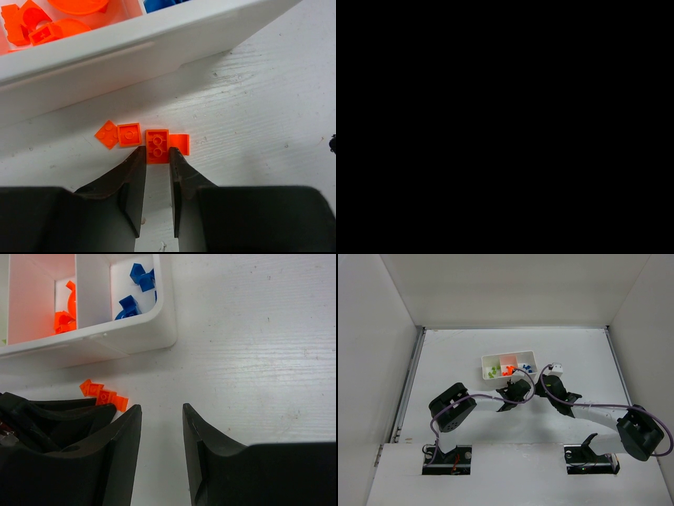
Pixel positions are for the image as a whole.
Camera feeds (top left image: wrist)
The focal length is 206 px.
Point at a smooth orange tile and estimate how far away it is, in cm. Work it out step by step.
Location: (180, 143)
Edge pixels: (169, 144), (189, 144)
Size in the image = 189 - 169 = 20 px
Real size ≈ 1.5 cm
Distance from the camera = focal length × real size / size in the image = 206 × 1.5 / 20 = 15.4 cm
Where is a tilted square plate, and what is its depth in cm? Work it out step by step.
Location: (107, 134)
Edge pixels: (101, 127), (117, 142)
Size in the image = √((117 - 101)² + (142 - 127)²) = 22 px
Real size ≈ 1.6 cm
Distance from the camera = focal length × real size / size in the image = 206 × 1.6 / 22 = 15.0 cm
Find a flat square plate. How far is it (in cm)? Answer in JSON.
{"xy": [129, 134], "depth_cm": 15.1}
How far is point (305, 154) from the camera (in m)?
0.17
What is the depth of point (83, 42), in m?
0.06
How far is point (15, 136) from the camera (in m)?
0.15
